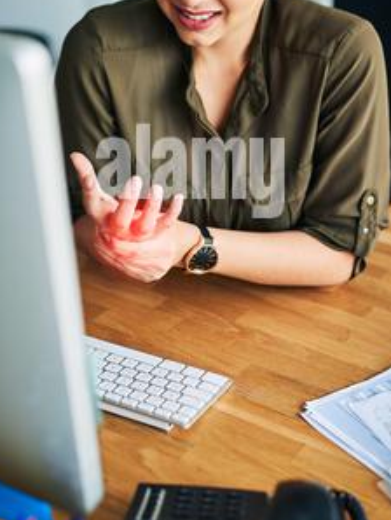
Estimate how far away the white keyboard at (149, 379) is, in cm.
111.4
